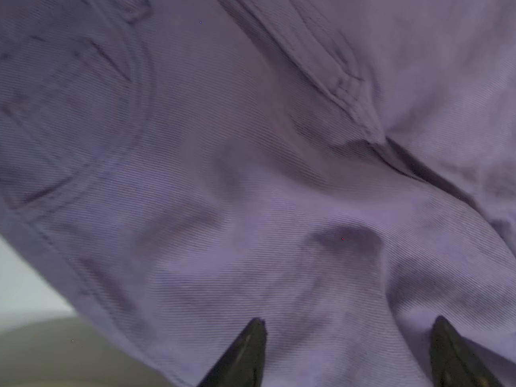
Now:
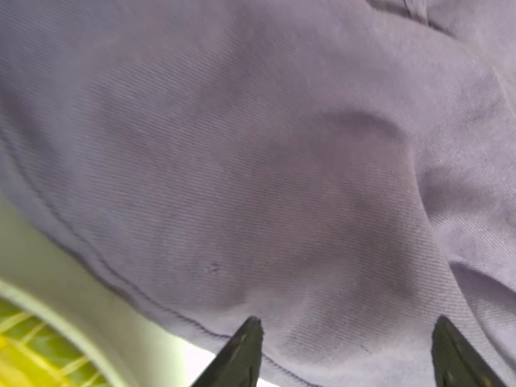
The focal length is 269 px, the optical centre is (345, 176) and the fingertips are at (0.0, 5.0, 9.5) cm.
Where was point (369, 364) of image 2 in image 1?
out of view
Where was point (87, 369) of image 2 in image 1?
out of view
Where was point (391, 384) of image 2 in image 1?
out of view
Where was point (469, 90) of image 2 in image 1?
[421, 207]
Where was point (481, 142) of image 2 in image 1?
[438, 241]
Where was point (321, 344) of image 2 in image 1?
out of view
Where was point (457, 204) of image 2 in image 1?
[421, 293]
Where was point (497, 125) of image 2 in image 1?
[445, 232]
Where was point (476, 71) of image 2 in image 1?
[423, 196]
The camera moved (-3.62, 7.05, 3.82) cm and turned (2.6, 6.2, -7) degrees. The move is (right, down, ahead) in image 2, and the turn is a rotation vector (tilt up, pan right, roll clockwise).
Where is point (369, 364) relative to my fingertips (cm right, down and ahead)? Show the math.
In image 1: out of view, so can't triangulate
Estimated depth ≈ 12.4 cm
Right of the camera ≈ 1.1 cm
Down from the camera ≈ 8.1 cm
Offset = (right, down, depth) − fingertips = (1.1, 8.1, 12.4) − (0.0, 5.0, 9.5) = (1.1, 3.1, 2.9) cm
Would closing now pinch that exact spot? no
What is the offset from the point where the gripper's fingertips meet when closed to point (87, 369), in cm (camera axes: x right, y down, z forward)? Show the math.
In image 1: out of view, so can't triangulate
Estimated depth ≈ 8.9 cm
Right of the camera ≈ -8.6 cm
Down from the camera ≈ 6.0 cm
Offset = (right, down, depth) − fingertips = (-8.6, 6.0, 8.9) − (0.0, 5.0, 9.5) = (-8.6, 1.0, -0.6) cm
Would closing now pinch that exact spot? no
